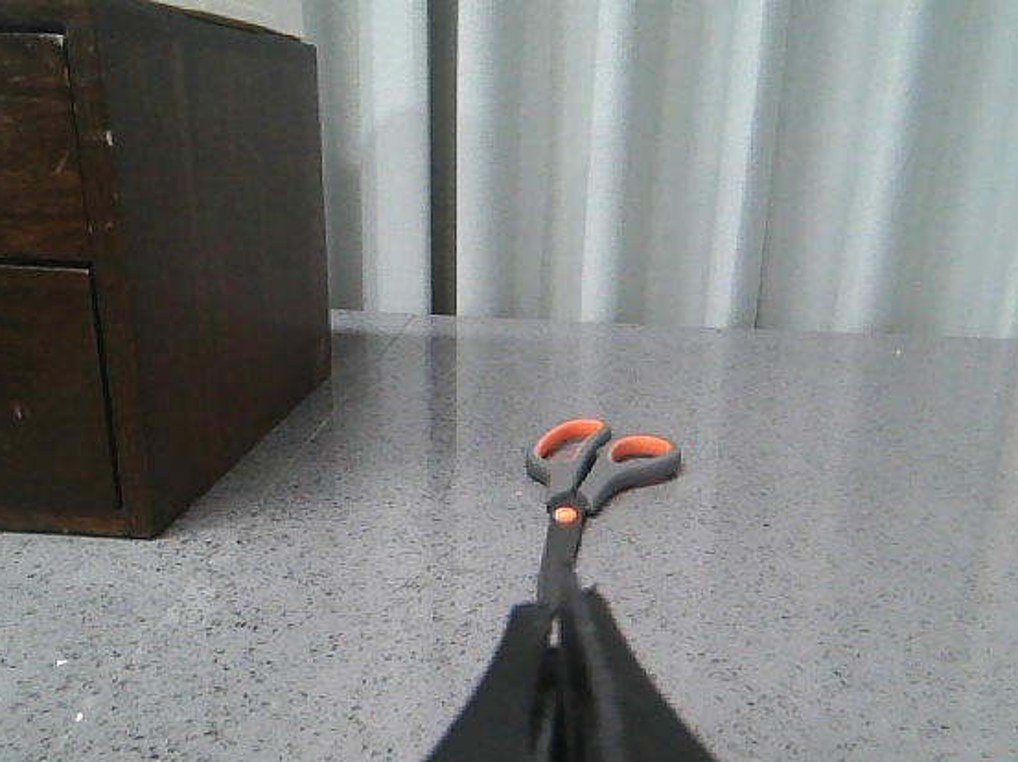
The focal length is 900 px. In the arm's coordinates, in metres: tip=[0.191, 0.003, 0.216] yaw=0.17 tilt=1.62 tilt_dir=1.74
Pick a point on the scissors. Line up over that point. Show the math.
Scissors: at (589, 470)
Spot straight below the gripper: below the image
Gap right in the image: about 0.017 m
Gap up in the image: about 0.330 m
Image right, in the arm's axes = (cos(yaw), sin(yaw)) = (cos(0.17), sin(0.17)) = (0.986, 0.169)
Image up, in the arm's axes = (-sin(yaw), cos(yaw)) = (-0.169, 0.986)
Move = gap right * image right + gap up * image up = 0.017 * (0.986, 0.169) + 0.330 * (-0.169, 0.986) = (-0.039, 0.328) m
Goal = tip + move = (0.191, 0.003) + (-0.039, 0.328) = (0.152, 0.331) m
Length of the move = sqrt((-0.039)^2 + 0.328^2) = 0.330 m
Lined up before the move (within 0.02 m)? 0.330 >= 0.02, so no
